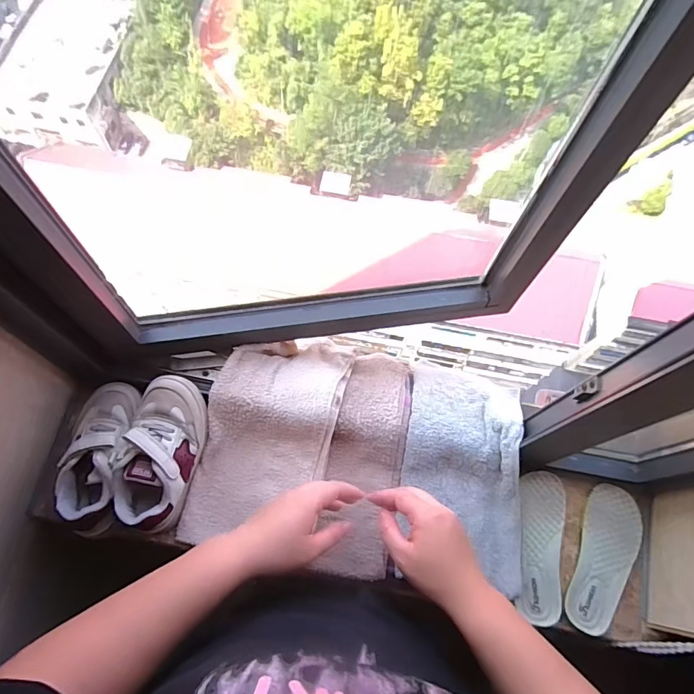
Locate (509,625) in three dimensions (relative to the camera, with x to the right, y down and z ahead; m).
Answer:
(0.141, 0.246, 0.367)

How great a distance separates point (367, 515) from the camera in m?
0.533

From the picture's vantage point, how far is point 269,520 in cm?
41.1

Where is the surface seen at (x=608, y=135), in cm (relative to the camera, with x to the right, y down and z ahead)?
(21.1, -16.8, 39.4)

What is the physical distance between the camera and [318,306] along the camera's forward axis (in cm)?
61.1

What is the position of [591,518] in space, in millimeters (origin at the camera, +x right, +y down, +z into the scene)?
(317, 228, 569)

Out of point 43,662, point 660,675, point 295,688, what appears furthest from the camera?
point 660,675

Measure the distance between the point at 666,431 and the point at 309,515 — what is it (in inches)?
19.42

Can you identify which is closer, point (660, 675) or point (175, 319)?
point (175, 319)

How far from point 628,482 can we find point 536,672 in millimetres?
347

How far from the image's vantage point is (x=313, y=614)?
1.303 ft

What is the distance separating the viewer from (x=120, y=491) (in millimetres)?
483

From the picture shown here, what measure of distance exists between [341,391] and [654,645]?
18.14 inches

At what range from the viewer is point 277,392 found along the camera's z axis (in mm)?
565

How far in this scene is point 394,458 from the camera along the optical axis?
558mm

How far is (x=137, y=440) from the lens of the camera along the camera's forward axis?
48.1cm

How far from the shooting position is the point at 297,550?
407mm

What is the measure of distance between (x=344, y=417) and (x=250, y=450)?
0.433 feet

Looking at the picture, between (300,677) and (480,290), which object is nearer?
(300,677)

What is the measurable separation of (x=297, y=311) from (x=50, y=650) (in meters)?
0.443

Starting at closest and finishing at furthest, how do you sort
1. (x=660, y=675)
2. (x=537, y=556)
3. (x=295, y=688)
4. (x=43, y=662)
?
(x=295, y=688), (x=43, y=662), (x=537, y=556), (x=660, y=675)

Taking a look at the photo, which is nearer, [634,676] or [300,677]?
[300,677]

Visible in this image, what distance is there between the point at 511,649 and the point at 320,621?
6.74 inches
